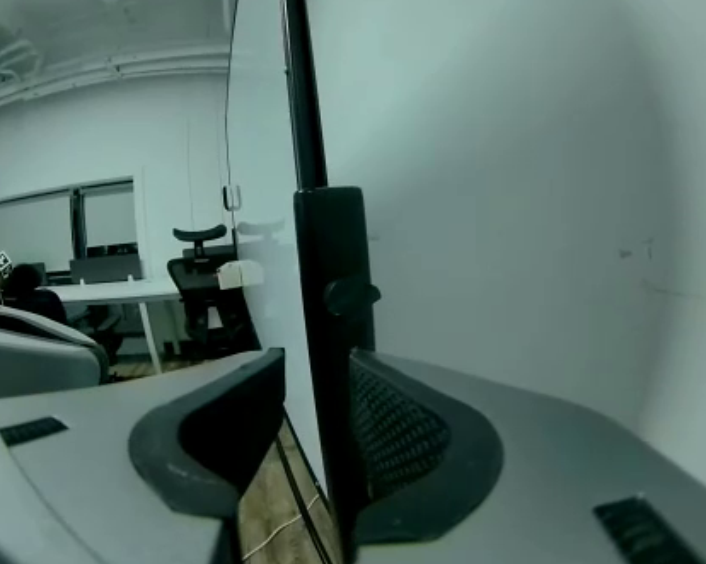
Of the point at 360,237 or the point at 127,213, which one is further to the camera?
the point at 127,213

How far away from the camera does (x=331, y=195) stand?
0.399 feet

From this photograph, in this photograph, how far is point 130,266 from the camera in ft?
6.293

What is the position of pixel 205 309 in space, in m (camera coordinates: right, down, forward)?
(-1.039, 0.232, 1.687)

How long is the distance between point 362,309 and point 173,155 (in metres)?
2.740

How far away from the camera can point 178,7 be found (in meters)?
1.284

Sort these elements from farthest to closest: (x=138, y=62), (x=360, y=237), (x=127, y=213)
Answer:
(x=127, y=213) → (x=138, y=62) → (x=360, y=237)

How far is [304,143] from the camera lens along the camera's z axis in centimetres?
13.3

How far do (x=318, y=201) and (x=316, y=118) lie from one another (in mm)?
59

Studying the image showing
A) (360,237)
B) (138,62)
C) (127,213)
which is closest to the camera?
(360,237)

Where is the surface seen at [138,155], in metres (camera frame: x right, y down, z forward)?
(-2.075, -1.140, 1.773)

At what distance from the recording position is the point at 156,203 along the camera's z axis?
1944 mm

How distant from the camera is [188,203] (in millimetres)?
2067

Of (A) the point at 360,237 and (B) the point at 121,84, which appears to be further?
(B) the point at 121,84

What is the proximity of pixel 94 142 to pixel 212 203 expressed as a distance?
1490 millimetres

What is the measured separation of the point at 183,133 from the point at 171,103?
0.377 metres

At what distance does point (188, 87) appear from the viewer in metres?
1.767

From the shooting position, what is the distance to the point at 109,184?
1.773m

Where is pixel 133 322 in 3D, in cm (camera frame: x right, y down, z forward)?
(-213.4, 52.1, 207.1)

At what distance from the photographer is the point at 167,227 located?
2.036 metres

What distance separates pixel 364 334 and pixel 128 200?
293.1 cm

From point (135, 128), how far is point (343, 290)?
3004mm
